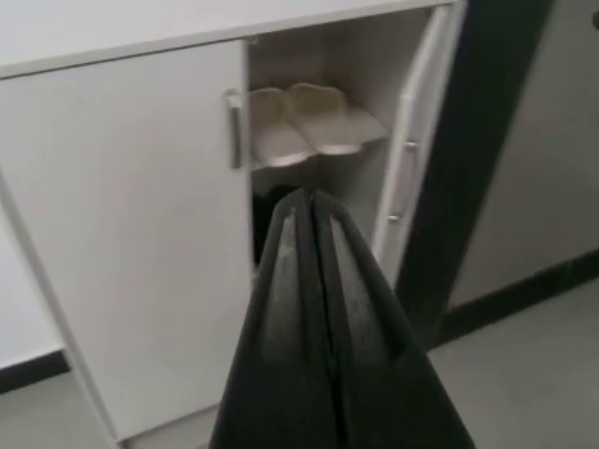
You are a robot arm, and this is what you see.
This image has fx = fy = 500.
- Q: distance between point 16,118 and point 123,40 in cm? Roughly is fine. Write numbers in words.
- Eleven centimetres.
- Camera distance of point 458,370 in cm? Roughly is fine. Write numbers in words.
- One hundred fifteen centimetres.
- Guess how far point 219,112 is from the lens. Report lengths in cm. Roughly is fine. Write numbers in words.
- Fifty-one centimetres.
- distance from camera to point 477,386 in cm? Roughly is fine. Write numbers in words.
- One hundred twelve centimetres.
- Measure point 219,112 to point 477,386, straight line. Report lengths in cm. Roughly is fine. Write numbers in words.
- Ninety-one centimetres.
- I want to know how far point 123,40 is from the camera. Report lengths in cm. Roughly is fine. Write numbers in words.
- Forty-three centimetres.
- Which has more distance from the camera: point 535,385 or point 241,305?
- Point 535,385.
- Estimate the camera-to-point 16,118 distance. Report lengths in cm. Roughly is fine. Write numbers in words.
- Forty-one centimetres.
